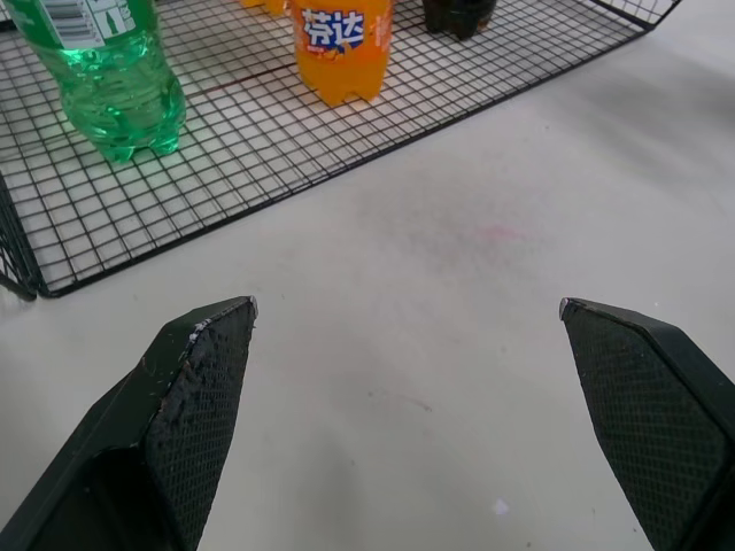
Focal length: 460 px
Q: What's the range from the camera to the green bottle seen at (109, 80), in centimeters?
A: 22.8
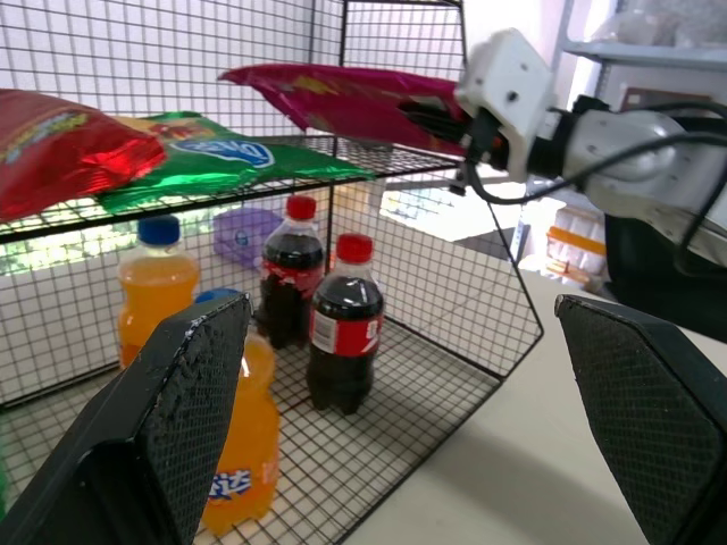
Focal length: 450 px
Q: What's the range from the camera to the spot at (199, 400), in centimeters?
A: 7.3
